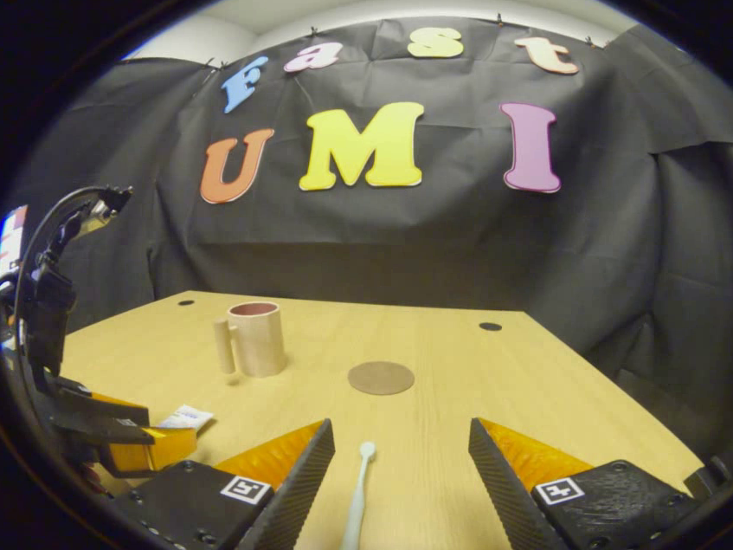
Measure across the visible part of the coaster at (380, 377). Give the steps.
Physical size ≈ 8.9 cm
Edge pixels: (348, 378), (414, 378)
Apparent size = 414 - 348 = 66 px
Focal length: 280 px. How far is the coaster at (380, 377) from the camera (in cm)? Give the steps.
Depth = focal length * physical size / apparent size = 280 * 8.9 / 66 = 37.8 cm
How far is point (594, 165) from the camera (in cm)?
56.6
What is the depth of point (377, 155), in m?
0.679
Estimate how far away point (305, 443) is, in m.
0.107
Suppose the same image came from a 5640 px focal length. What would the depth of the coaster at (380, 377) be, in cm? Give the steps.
Depth = focal length * physical size / apparent size = 5640 * 8.9 / 66 = 760.5 cm
